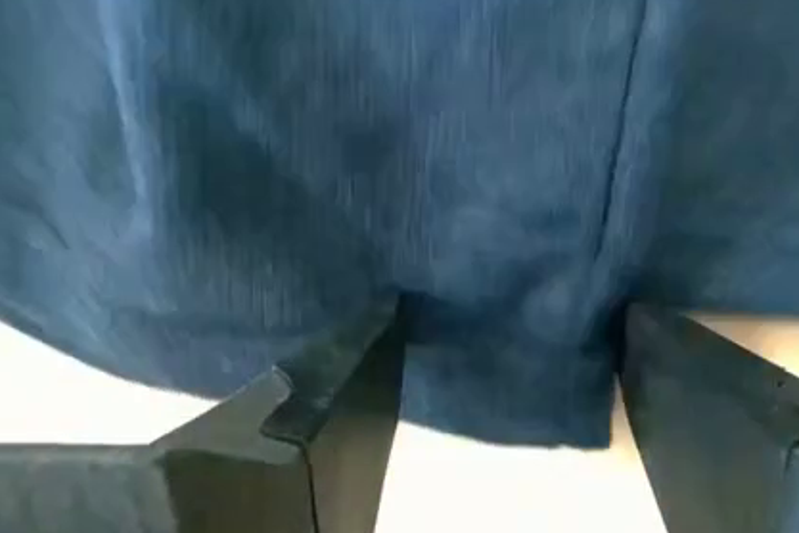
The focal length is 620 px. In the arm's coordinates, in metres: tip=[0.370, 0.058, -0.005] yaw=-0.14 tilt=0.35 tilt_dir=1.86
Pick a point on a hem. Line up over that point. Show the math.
Hem: at (504, 384)
Going straight down, the gripper lands at: (518, 324)
Error right in the image ≈ -0.002 m
Error up in the image ≈ -0.011 m
Image right, in the arm's axes = (cos(yaw), sin(yaw)) = (cos(-0.14), sin(-0.14)) = (0.990, -0.140)
Image up, in the arm's axes = (-sin(yaw), cos(yaw)) = (0.140, 0.990)
Move = error right × image right + error up × image up = -0.002 × (0.990, -0.140) + (-0.011) × (0.140, 0.990) = (-0.004, -0.011) m
Target = tip + move = (0.370, 0.058) + (-0.004, -0.011) = (0.366, 0.047) m
Length of the move = √((-0.004)² + (-0.011)²) = 0.012 m
Lined up to begin with (within 0.02 m)? 0.012 < 0.02, so yes
